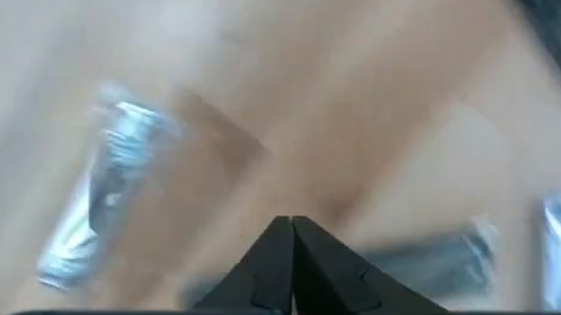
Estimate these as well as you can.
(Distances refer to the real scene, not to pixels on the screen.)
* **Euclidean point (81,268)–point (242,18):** 117 millimeters
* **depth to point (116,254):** 151 millimeters
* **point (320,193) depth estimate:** 149 millimeters
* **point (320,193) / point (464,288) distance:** 73 millimeters
